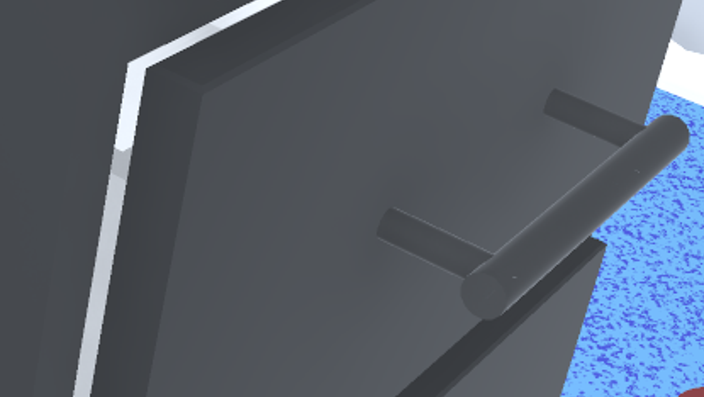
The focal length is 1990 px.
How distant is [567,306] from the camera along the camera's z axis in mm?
620

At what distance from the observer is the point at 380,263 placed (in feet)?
1.49

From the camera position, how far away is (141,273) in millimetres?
361

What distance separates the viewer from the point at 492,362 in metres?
0.57
